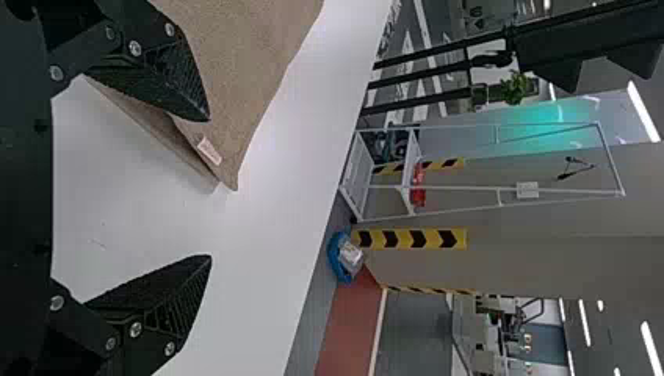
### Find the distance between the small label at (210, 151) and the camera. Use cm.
That's 31 cm.

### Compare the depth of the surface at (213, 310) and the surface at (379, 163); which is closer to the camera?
The surface at (213, 310) is closer to the camera.

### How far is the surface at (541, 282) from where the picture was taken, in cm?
The depth is 226 cm.

